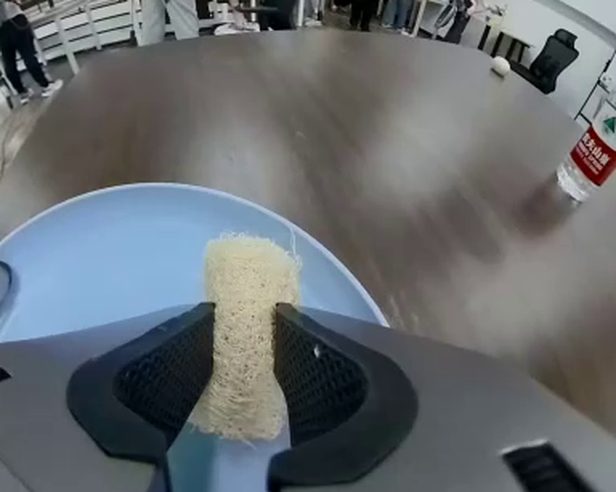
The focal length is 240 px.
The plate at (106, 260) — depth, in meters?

roughly 0.123 m

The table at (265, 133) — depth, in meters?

roughly 0.216 m

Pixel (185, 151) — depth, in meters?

roughly 0.187 m

